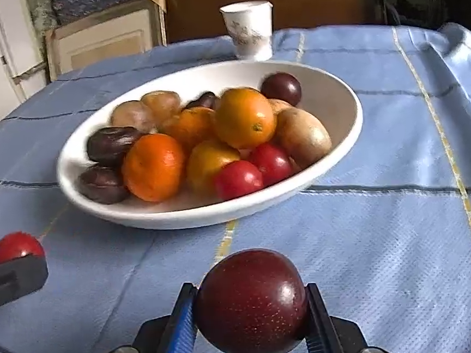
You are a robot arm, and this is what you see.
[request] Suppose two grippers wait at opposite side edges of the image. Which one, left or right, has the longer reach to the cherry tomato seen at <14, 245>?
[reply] right
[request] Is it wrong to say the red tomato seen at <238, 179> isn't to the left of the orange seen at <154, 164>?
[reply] no
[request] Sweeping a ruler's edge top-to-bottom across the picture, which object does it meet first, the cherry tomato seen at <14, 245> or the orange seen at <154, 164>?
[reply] the orange
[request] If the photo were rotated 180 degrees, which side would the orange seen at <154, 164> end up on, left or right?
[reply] right
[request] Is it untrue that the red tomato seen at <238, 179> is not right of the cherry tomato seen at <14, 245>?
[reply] yes
